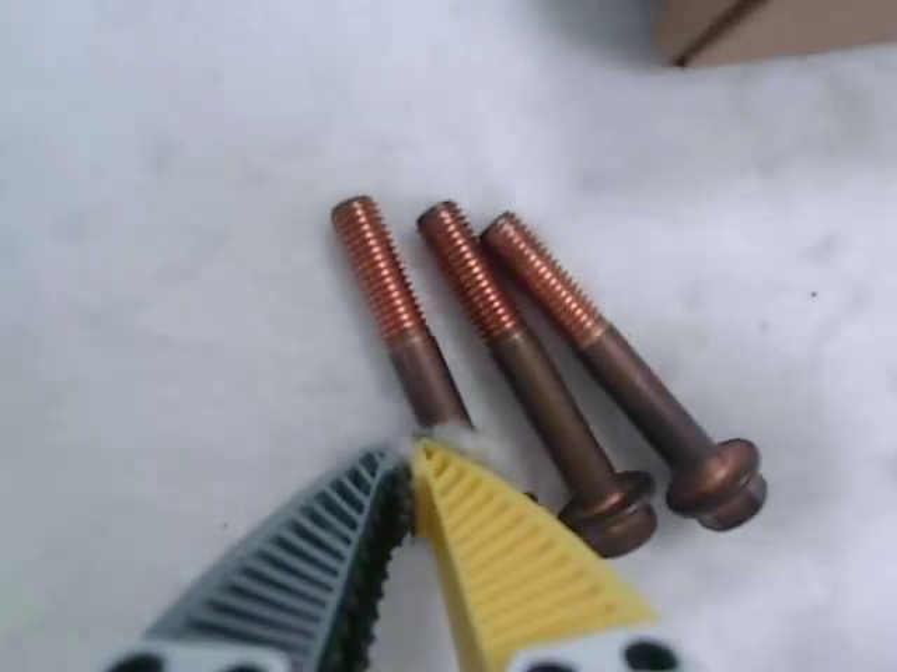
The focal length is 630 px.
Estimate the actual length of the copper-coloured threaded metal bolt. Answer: 1.8in.
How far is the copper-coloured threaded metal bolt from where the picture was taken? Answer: 4.8in.
